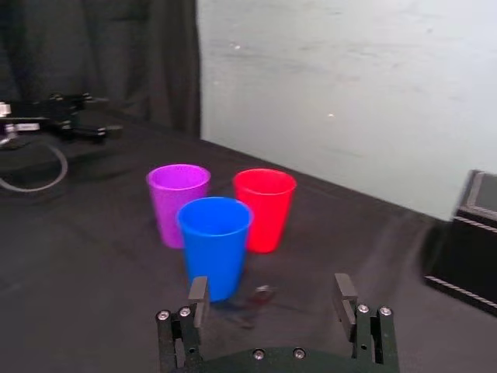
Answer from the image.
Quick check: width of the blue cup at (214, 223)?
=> 5.2 centimeters.
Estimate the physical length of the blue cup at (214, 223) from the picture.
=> 9.6 centimeters.
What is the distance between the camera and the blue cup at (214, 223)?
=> 30.3 centimeters.
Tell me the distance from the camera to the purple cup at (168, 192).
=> 30.3 centimeters.
